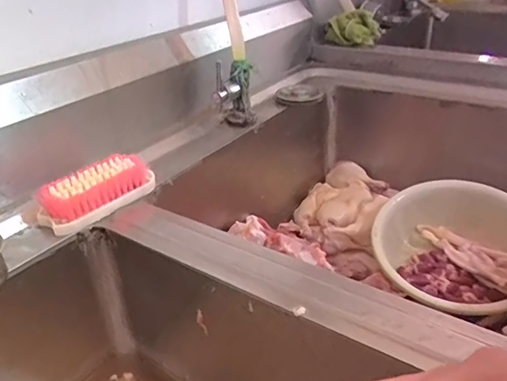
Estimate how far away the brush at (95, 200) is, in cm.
52.5
